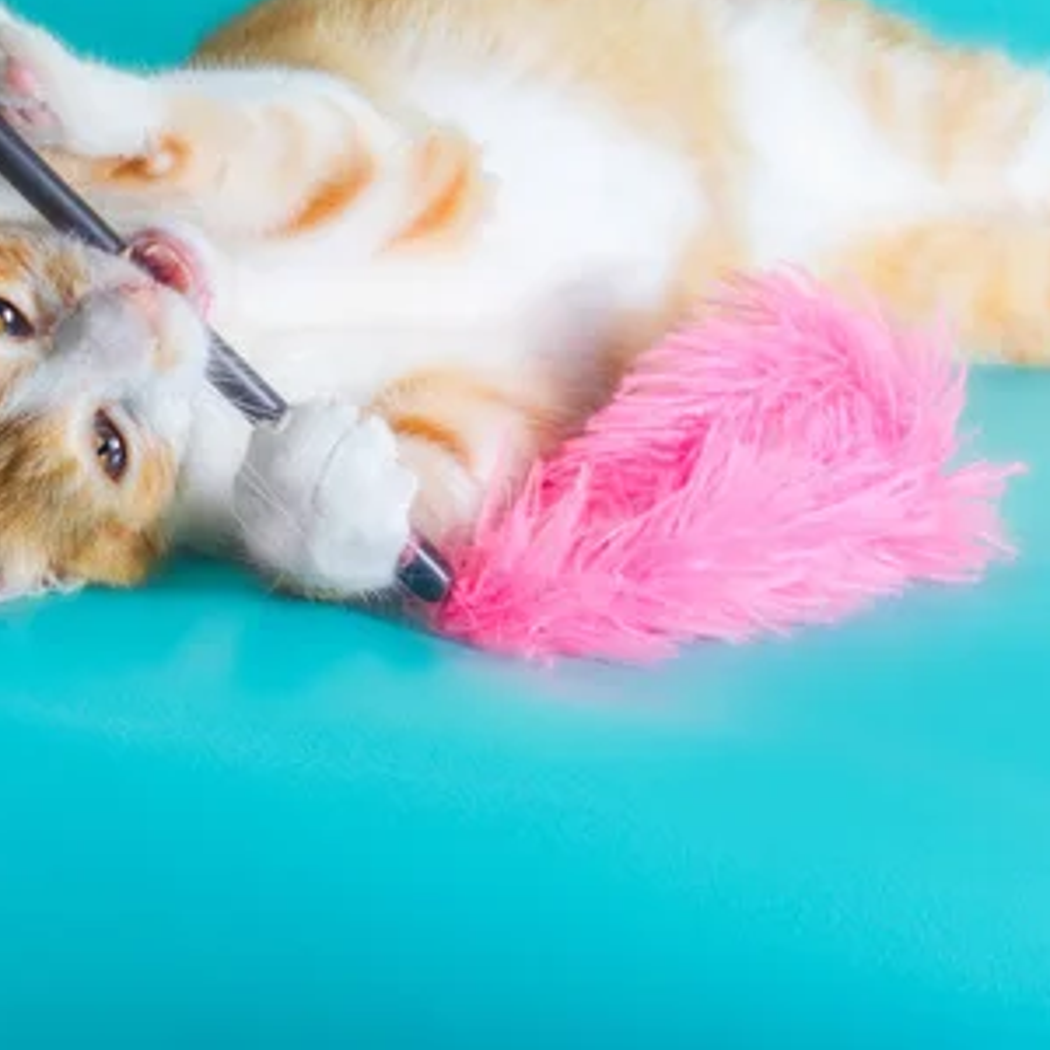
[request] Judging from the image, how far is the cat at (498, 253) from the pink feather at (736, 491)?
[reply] ~11.8 centimetres.
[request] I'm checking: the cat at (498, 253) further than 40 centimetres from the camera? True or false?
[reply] True.
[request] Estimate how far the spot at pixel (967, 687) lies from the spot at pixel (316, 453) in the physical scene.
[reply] ~16.4 centimetres.
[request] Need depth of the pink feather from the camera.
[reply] ~92.1 centimetres.
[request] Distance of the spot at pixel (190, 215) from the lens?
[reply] ~93.8 centimetres.
